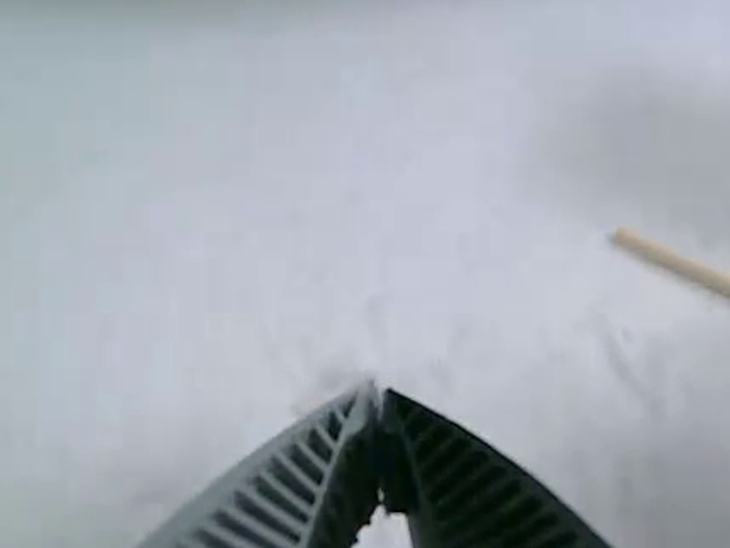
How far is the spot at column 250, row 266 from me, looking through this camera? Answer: Around 28.5 cm
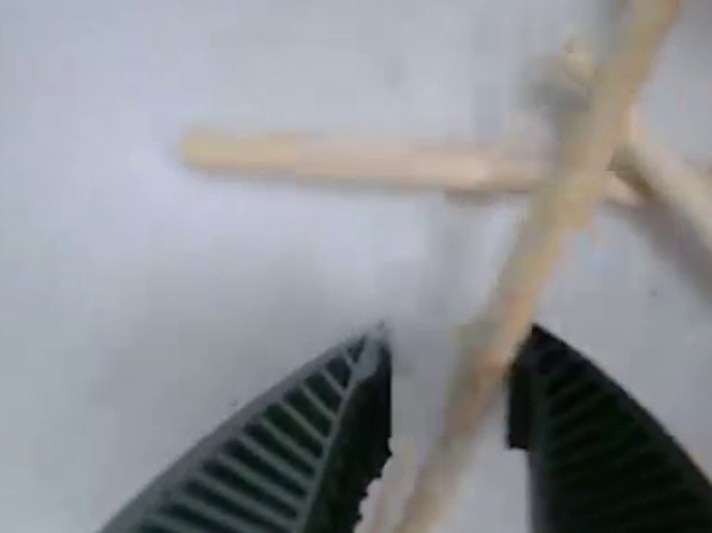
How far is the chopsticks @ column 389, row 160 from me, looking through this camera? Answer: Around 12.1 cm
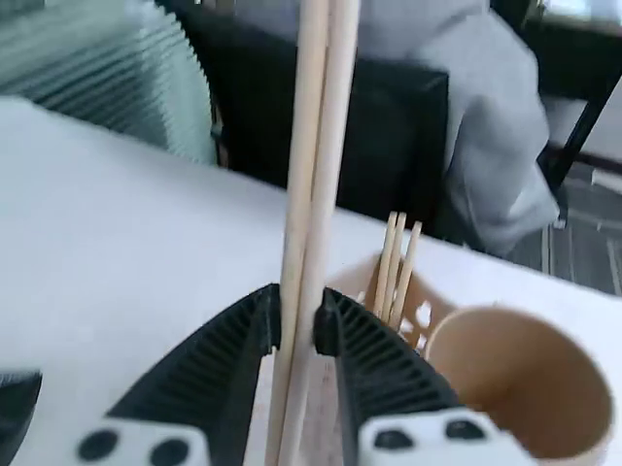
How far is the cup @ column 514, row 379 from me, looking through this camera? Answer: Around 22.2 cm
